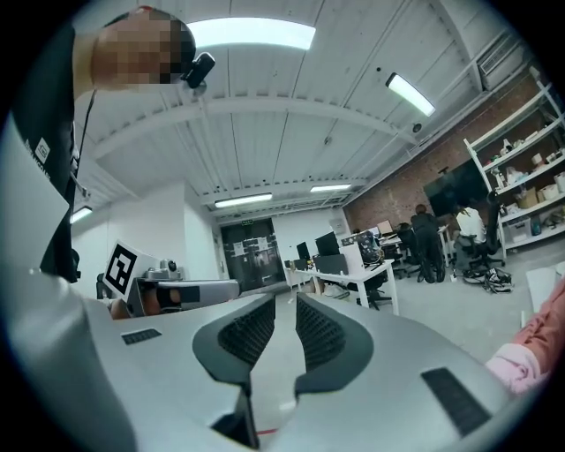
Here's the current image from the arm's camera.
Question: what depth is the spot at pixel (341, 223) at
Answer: About 17.4 feet.

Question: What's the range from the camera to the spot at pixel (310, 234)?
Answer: About 16.5 feet.

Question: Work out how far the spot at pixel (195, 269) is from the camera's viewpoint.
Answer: About 6.9 feet.

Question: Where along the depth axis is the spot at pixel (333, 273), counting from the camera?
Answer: About 5.7 feet.

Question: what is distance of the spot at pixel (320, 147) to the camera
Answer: About 8.1 feet.

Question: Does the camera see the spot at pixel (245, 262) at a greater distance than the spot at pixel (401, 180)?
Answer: Yes.

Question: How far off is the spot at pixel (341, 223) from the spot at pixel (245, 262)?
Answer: About 13.4 feet.

